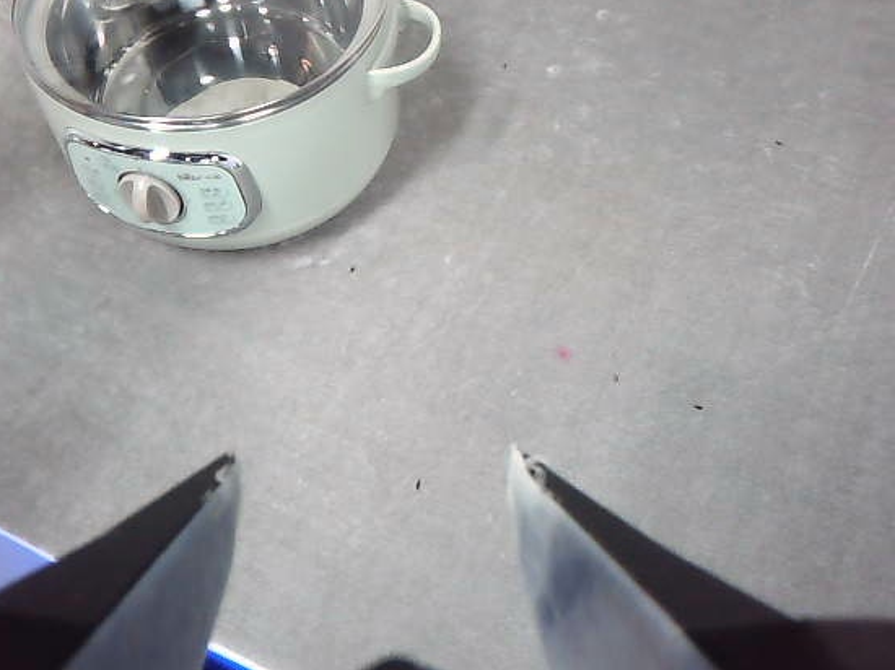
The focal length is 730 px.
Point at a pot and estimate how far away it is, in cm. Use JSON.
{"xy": [217, 93], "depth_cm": 57.5}
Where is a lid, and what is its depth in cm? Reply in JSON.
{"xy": [228, 36], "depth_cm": 55.6}
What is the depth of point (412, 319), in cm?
50.1
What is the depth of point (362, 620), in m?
0.410
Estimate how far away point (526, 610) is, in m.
0.410
